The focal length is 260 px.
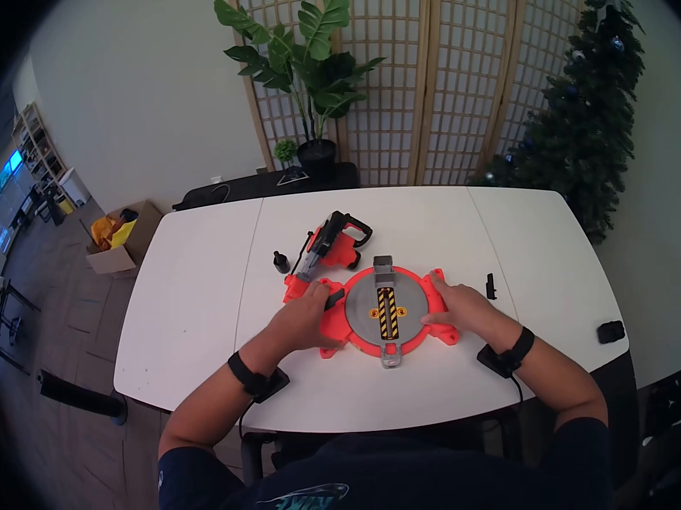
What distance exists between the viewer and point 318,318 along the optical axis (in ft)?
1.297

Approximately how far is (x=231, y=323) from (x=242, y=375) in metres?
0.223

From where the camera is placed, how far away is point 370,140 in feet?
4.025

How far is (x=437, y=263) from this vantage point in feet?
1.830

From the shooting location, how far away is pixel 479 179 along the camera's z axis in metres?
1.175

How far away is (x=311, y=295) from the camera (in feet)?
1.381

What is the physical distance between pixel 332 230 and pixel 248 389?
0.993 feet

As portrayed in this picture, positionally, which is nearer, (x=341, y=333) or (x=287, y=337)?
(x=287, y=337)

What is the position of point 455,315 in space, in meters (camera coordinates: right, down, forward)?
(0.180, 0.096, 0.376)

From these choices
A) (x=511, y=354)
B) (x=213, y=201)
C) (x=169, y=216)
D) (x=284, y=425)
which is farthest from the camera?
(x=213, y=201)

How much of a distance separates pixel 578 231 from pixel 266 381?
918 mm

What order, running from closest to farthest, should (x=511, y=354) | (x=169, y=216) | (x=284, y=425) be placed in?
(x=511, y=354), (x=284, y=425), (x=169, y=216)

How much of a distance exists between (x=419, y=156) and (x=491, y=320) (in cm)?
114.3

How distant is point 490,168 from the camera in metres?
1.145

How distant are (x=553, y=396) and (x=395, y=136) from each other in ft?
4.115

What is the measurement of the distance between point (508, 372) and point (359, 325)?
10.76 inches

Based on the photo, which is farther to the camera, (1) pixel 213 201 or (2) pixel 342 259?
(1) pixel 213 201

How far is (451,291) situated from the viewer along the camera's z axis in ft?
1.324

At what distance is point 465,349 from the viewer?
1.417 feet

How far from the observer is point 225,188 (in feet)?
4.167

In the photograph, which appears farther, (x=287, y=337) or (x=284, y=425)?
(x=284, y=425)

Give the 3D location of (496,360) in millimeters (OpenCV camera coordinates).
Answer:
(244, 168, 336)

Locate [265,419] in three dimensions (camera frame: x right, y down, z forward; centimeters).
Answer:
(-15.0, 31.3, 41.3)
